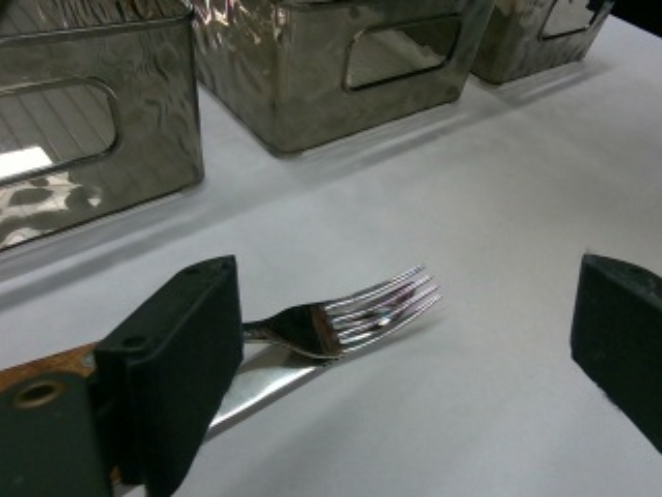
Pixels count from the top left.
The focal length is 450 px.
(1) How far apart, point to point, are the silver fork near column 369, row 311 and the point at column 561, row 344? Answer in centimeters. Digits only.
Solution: 8.1
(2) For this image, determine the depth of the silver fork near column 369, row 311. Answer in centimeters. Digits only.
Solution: 17.6
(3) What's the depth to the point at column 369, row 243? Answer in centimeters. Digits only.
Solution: 20.2
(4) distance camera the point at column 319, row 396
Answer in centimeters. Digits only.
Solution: 15.1
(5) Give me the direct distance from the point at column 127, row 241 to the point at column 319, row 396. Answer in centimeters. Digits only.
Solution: 10.1
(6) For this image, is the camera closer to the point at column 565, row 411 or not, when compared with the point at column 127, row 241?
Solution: Yes
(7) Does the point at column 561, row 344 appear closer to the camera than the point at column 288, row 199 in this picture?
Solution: Yes
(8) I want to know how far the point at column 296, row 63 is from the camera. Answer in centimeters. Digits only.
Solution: 19.8
